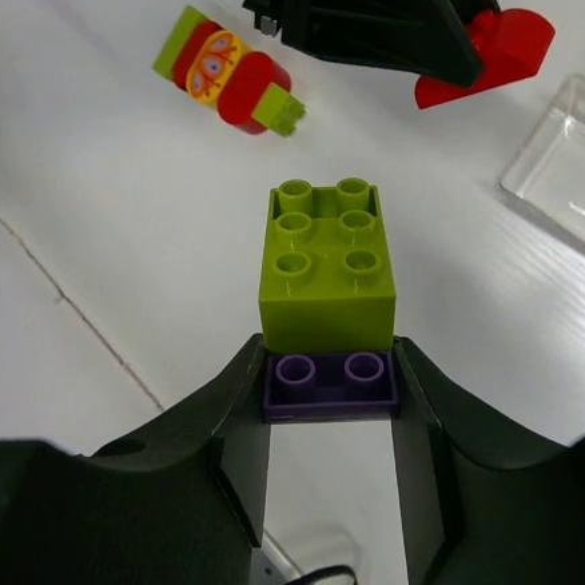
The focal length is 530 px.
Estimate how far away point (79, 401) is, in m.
0.51
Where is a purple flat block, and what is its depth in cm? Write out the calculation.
Pixel: (330, 385)
Endpoints: (328, 354), (331, 420)
Size in the image = sqrt((331 - 328)^2 + (420 - 354)^2) = 66 px
True size ≈ 1.6 cm
Distance from the camera = focal length * true size / size in the image = 530 * 1.6 / 66 = 12.8 cm
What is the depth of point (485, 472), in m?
0.05
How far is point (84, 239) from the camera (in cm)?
51.6
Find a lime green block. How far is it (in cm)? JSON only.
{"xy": [327, 265], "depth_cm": 12.8}
